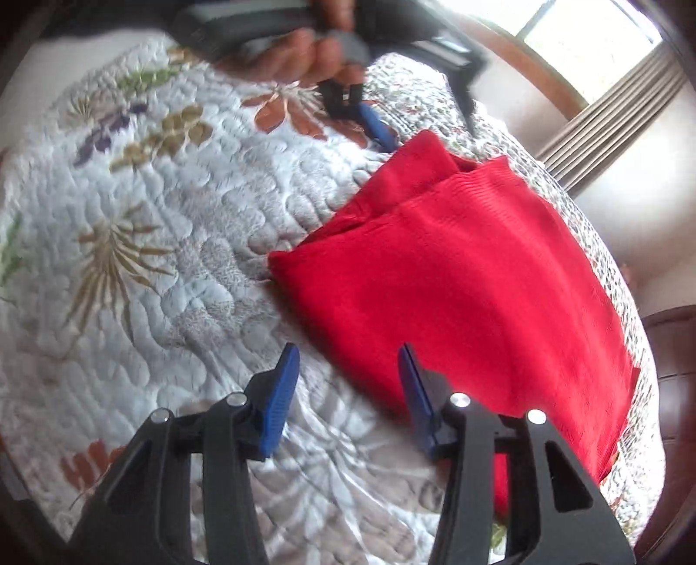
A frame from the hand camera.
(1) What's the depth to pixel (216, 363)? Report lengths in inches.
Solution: 5.9in
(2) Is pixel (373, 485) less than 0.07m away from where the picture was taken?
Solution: No
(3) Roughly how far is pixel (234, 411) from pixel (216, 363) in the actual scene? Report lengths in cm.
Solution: 9.5cm
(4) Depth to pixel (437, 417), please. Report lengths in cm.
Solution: 7.4cm
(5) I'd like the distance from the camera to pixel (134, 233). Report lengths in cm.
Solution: 15.9cm
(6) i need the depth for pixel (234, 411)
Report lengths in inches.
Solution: 2.8in
